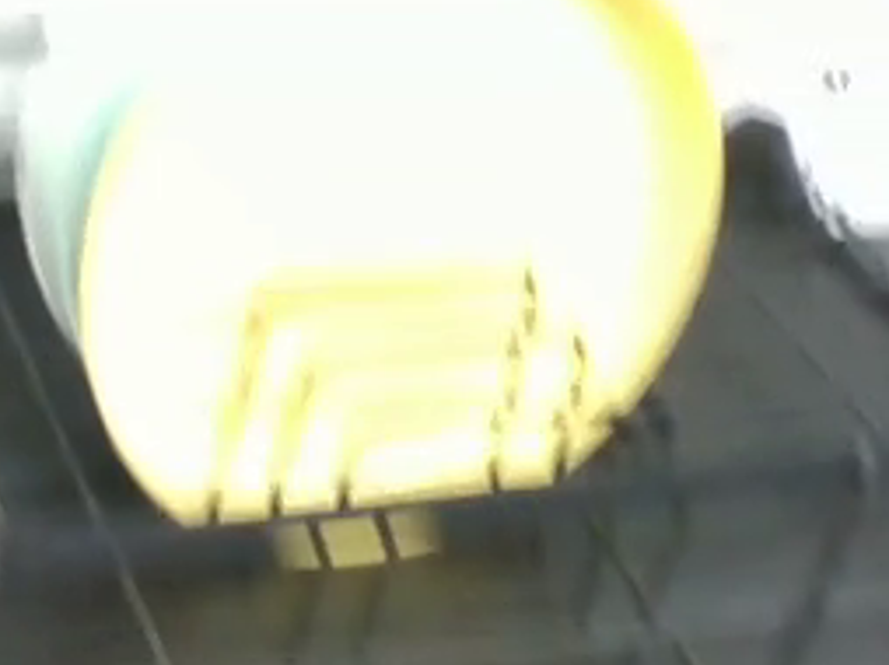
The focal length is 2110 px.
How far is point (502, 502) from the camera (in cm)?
50.6
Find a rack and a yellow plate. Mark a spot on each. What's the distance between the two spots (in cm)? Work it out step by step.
Rack: at (698, 656), depth ≈ 63.1 cm
Yellow plate: at (393, 246), depth ≈ 62.6 cm
Offset in the image plane ≈ 15.2 cm
Depth offset = 63.1 − 62.6 = 0.5 cm
Straight-line distance = √(offset in the image plane² + depth offset²) = √(15.2² + 0.5²) = 15.2 cm
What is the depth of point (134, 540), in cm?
45.1
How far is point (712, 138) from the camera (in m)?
0.637
